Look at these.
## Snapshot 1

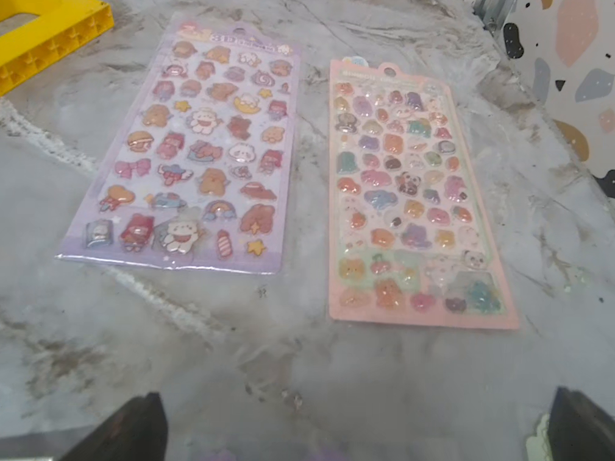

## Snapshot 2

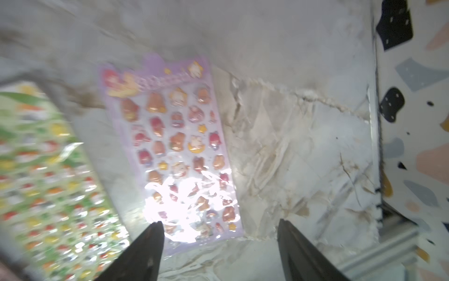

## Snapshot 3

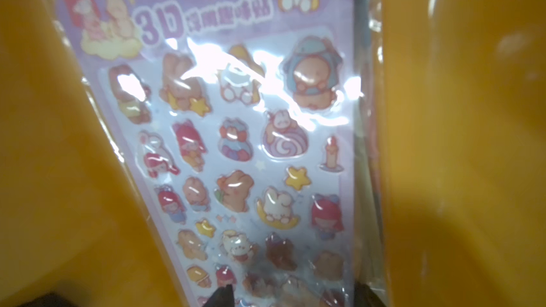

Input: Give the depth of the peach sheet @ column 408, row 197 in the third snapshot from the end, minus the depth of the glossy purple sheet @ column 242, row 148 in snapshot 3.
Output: 6in.
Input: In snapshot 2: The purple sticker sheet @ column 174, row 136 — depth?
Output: About 6in.
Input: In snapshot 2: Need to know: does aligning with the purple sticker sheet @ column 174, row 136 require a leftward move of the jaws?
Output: Yes.
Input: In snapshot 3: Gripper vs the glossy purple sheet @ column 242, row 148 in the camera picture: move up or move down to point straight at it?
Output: Up.
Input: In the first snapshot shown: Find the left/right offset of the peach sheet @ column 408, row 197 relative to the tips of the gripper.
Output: Right by 1in.
